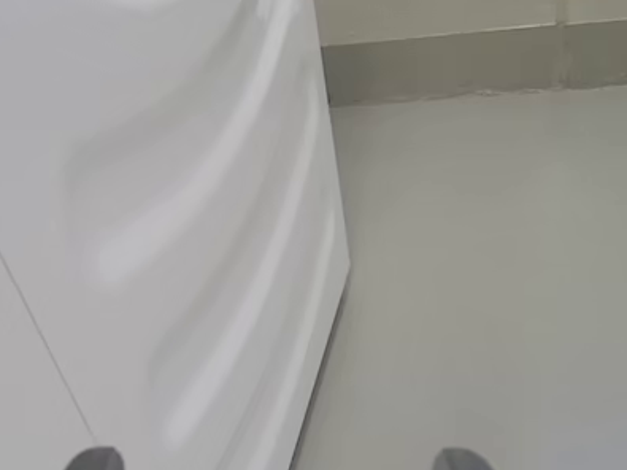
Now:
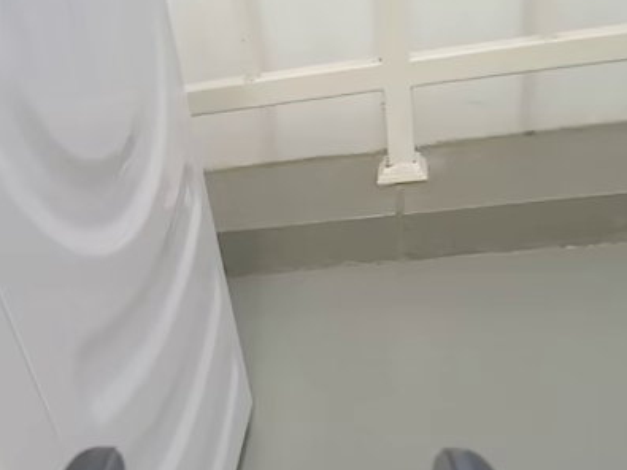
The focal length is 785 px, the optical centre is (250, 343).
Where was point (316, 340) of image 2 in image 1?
[434, 188]
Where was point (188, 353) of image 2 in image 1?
[268, 187]
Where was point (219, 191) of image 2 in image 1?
out of view
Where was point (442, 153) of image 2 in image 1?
out of view
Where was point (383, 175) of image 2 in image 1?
out of view
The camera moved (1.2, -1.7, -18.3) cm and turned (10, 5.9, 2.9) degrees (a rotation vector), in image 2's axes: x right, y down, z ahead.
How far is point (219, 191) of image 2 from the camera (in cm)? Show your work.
In image 1: out of view, so can't triangulate
Depth by eye ≈ 120.4 cm
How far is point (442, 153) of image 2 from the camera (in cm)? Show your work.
In image 1: out of view, so can't triangulate
Depth by eye ≈ 119.1 cm
